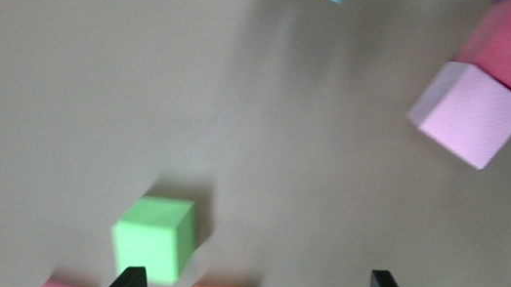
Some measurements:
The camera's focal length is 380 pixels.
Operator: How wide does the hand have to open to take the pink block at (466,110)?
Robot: roughly 7.9 centimetres
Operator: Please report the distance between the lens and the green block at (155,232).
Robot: It's roughly 35.4 centimetres from the lens.
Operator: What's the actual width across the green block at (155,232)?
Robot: The green block at (155,232): about 8.7 centimetres.
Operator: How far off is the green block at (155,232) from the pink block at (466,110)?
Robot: Looks like 29.0 centimetres.
